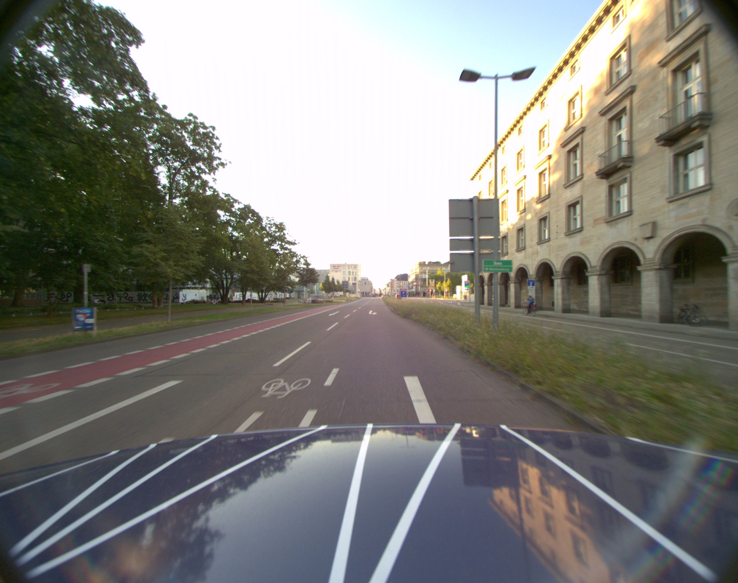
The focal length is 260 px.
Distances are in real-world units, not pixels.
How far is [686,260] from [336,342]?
81.0 feet

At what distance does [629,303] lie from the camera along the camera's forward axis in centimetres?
1902

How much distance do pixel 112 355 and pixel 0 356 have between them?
2.76 m

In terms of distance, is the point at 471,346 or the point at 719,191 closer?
the point at 471,346

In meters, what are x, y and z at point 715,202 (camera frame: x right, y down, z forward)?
(15.28, -4.06, 11.50)

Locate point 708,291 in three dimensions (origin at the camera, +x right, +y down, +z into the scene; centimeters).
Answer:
(1887, -19, 1447)

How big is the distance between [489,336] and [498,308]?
1009 inches

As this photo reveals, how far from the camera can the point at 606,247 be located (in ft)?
55.9

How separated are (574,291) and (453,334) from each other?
2339 centimetres

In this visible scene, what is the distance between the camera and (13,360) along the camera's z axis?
7.48 metres

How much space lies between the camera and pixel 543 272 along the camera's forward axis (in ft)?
79.9

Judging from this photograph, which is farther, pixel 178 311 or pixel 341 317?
pixel 178 311

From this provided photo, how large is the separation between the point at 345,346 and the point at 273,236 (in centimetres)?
3713

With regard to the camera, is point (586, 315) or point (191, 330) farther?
point (586, 315)

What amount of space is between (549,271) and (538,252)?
17.7 feet

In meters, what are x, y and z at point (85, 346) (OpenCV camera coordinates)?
(-10.26, 1.88, 9.33)

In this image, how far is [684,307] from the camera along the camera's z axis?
13252mm

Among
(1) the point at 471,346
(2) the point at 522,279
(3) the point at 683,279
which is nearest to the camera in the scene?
(1) the point at 471,346

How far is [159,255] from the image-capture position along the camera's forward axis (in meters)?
13.7

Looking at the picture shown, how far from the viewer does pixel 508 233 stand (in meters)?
29.9

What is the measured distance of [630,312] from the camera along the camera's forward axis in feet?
62.2

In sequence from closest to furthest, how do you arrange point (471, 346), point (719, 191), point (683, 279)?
point (471, 346) < point (719, 191) < point (683, 279)

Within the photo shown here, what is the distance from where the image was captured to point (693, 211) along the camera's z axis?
12.3 metres
